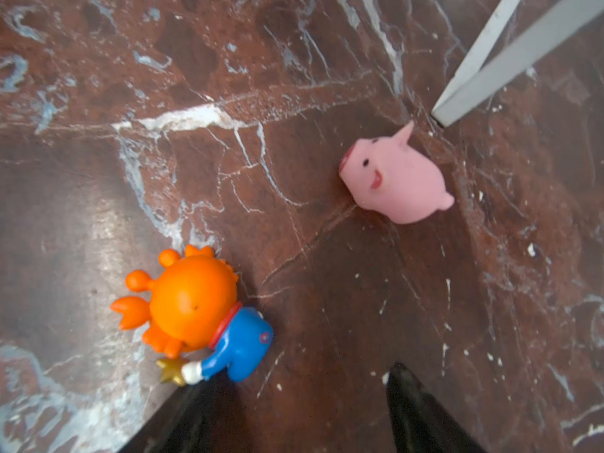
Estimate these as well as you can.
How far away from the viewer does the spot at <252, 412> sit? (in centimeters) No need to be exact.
10cm

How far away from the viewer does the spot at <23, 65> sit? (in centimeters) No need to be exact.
10cm

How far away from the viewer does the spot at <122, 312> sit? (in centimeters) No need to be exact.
9cm

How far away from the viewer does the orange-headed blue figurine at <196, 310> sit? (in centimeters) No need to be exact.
8cm

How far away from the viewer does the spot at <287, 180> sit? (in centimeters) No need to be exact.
12cm

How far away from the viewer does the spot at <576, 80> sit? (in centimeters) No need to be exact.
20cm

